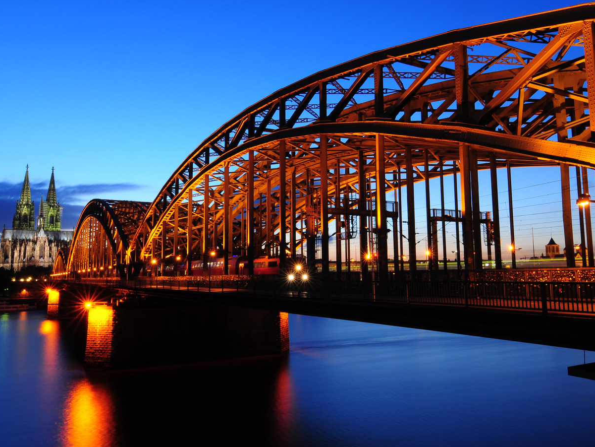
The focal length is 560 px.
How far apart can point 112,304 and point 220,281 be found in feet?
58.3

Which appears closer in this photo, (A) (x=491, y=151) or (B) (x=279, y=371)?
(A) (x=491, y=151)

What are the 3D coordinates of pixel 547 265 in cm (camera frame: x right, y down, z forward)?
(2939, 496, 6407)

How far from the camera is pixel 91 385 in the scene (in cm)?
4086

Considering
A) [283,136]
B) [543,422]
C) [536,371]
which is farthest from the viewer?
[536,371]

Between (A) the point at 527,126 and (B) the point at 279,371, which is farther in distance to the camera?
(B) the point at 279,371

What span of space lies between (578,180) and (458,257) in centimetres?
826

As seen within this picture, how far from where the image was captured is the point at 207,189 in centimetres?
4931

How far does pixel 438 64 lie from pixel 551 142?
6.17 m

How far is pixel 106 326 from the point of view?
45.3 metres

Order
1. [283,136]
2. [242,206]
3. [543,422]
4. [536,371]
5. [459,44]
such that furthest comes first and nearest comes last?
[242,206], [536,371], [283,136], [543,422], [459,44]

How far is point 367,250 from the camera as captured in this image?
104 ft

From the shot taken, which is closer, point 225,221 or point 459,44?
point 459,44

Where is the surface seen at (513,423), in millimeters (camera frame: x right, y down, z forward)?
(11420, 10563, 28921)

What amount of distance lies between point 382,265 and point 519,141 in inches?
412

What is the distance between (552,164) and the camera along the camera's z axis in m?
38.3

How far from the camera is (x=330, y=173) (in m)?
52.1

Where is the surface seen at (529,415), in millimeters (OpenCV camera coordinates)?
(12760, 10585, 30116)

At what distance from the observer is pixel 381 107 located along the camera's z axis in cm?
2632

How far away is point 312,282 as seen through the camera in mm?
21959

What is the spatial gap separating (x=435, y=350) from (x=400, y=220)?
20058mm

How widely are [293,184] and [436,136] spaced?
713 inches

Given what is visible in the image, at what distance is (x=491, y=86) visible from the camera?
27.8 metres
